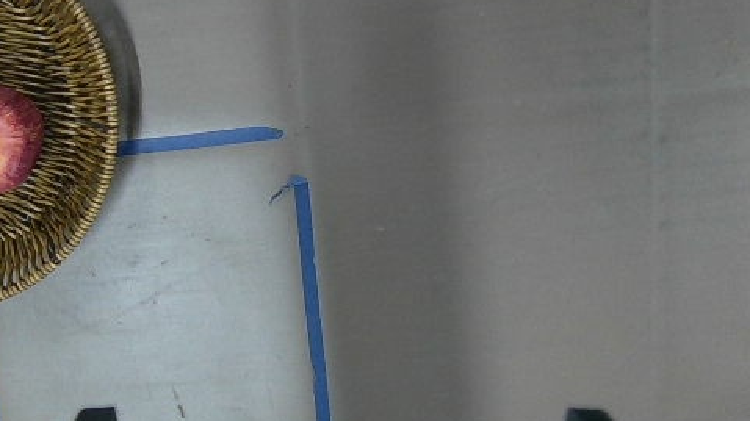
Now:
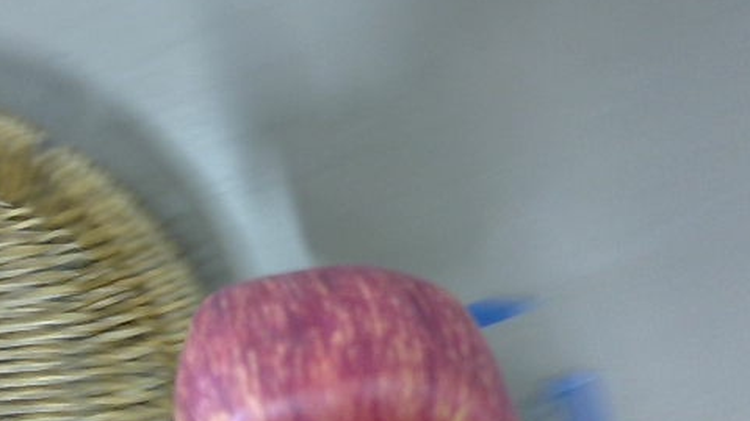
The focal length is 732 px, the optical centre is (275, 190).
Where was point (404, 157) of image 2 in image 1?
[237, 37]
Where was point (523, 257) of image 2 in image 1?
[287, 108]
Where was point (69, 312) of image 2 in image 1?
[33, 74]
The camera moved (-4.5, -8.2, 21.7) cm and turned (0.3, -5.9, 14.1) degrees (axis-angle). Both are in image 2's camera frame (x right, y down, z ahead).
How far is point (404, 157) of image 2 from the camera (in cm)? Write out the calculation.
Match in image 1: (237, 37)
Lens distortion: small
Corrected for the turn = (237, 37) rotated by (-0.3, 5.9, -14.1) degrees = (276, 46)
Shift in x = 276 - 404 = -128 px
Pixels from centre = 276 - 275 = 1 px
Depth = (focal length * move right - pixels from centre * move ahead) / shift = (732 * (-4.5) - 1 * 21.7) / (-128) = (-3294 - 21.7) / (-128) = -3315.7 / (-128) = 25.9 cm
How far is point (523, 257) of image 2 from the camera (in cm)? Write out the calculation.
Match in image 1: (287, 108)
Lens distortion: small
Corrected for the turn = (287, 108) rotated by (-0.3, 5.9, -14.1) degrees = (342, 102)
Shift in x = 342 - 523 = -181 px
Pixels from centre = 342 - 275 = 67 px
Depth = (focal length * move right - pixels from centre * move ahead) / shift = (732 * (-4.5) - 67 * 21.7) / (-181) = (-3294 - 1453.9) / (-181) = -4747.9 / (-181) = 26.2 cm
